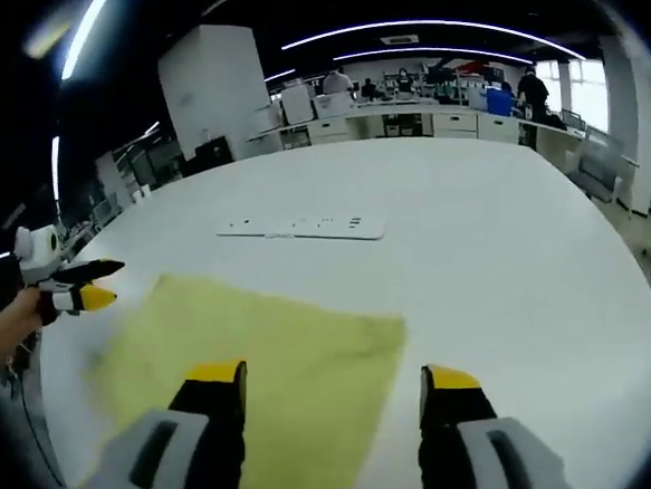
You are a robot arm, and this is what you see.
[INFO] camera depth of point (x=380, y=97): 448.8 centimetres
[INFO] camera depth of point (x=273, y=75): 475.1 centimetres
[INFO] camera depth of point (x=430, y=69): 389.0 centimetres
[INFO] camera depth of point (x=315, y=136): 208.4 centimetres
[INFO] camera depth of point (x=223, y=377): 8.0 centimetres
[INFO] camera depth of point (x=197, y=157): 234.1 centimetres
